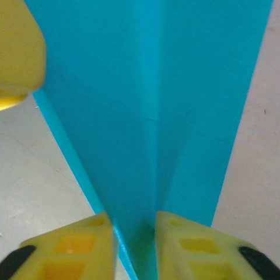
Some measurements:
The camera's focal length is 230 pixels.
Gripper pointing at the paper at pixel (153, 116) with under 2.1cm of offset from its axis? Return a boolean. false
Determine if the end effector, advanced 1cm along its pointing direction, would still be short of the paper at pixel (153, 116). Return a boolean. true
